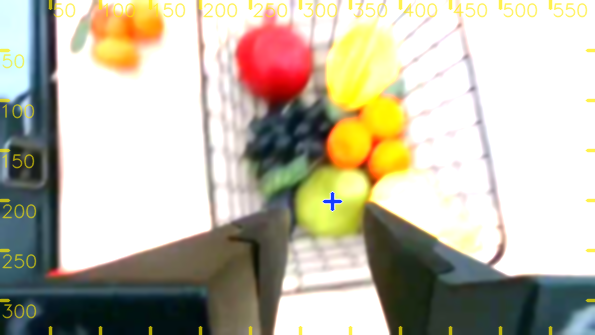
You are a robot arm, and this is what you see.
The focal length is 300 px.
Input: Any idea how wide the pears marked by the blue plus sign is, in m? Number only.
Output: 0.072
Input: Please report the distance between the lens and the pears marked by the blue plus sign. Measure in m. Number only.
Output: 0.288
